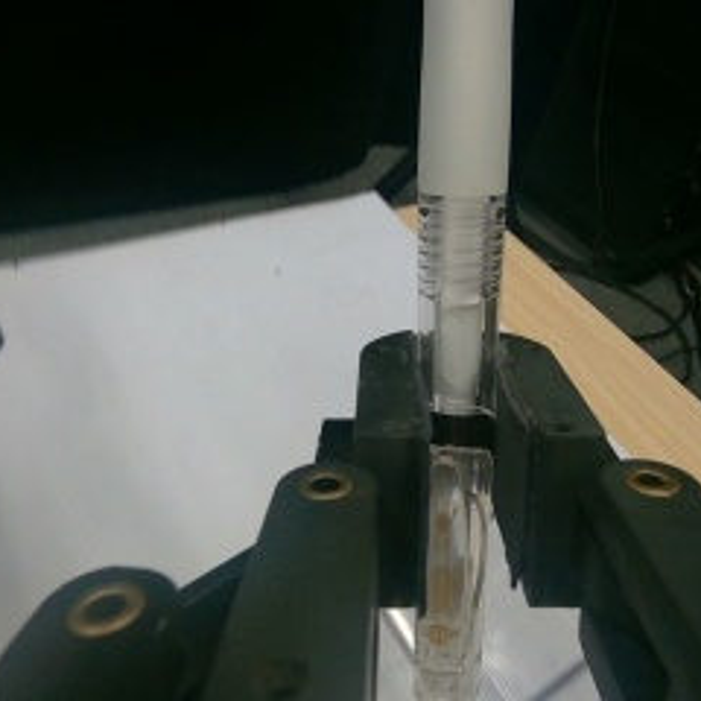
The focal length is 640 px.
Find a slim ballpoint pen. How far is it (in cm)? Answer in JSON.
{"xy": [465, 74], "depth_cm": 8.7}
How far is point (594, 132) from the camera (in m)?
1.32
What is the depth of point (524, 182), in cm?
152.2
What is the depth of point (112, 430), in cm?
29.7
